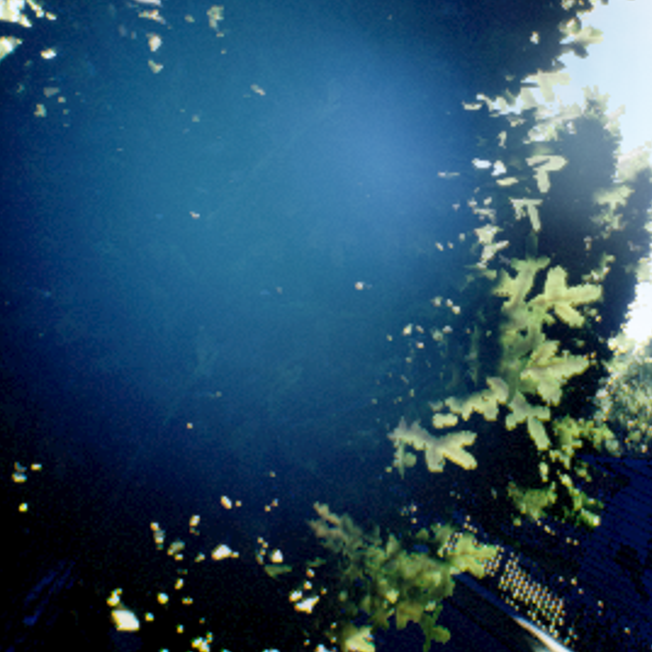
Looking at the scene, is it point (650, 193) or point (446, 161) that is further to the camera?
point (650, 193)

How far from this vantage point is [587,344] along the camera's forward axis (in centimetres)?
4938

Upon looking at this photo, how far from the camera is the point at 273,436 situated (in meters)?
5.67

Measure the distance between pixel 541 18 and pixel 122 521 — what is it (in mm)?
5270

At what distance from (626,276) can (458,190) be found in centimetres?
4812

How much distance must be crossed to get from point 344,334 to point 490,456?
18.3 m

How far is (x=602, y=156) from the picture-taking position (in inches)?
983

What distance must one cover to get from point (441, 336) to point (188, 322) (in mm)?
2057

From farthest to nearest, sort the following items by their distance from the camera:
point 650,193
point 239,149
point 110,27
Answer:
point 650,193 → point 239,149 → point 110,27

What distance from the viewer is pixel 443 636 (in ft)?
21.3

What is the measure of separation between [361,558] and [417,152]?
11.3 ft

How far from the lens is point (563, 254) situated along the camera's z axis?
951 inches

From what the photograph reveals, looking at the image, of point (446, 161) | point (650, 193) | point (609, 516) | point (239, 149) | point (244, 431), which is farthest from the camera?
point (650, 193)

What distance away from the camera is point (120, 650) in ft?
25.6

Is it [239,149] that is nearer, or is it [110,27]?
[110,27]

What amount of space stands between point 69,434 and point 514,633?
642 inches

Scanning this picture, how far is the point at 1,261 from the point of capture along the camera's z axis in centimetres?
609

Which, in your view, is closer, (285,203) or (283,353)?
(285,203)

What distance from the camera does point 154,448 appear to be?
19.5ft

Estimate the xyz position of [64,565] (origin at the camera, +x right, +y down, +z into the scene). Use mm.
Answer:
(-2021, 1831, 7649)

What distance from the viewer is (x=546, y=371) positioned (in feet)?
24.2

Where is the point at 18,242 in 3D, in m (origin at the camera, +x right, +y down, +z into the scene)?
(-2.08, -0.66, 6.03)

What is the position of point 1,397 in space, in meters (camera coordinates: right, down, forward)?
(-2.26, 0.41, 6.57)
